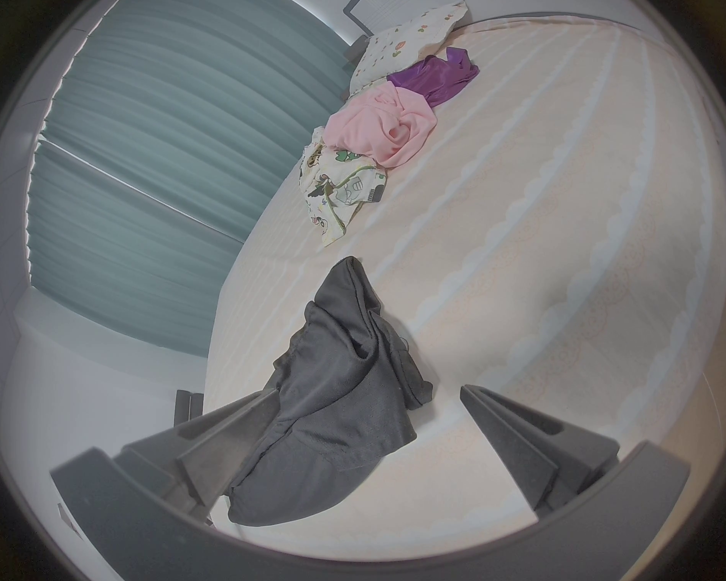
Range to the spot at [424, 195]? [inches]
Approximately 8.4 inches
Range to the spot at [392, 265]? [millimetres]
Approximately 209 millimetres
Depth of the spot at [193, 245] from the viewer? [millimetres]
Approximately 1296 millimetres
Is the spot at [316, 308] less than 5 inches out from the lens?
No
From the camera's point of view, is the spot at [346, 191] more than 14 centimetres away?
Yes
